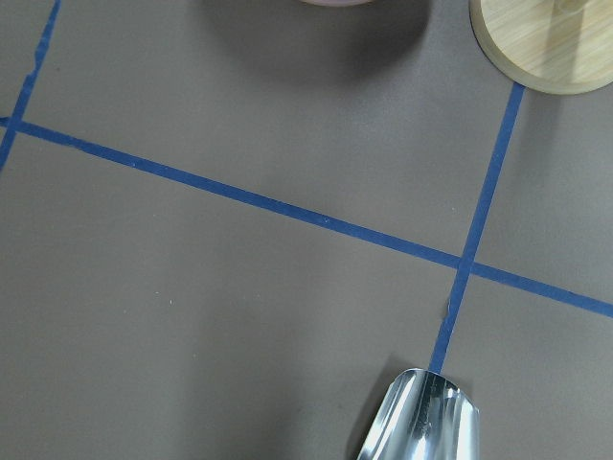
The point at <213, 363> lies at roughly 35.7 centimetres from the camera.
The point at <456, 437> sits 32.8 centimetres from the camera.
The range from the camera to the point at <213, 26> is 38.0 centimetres.
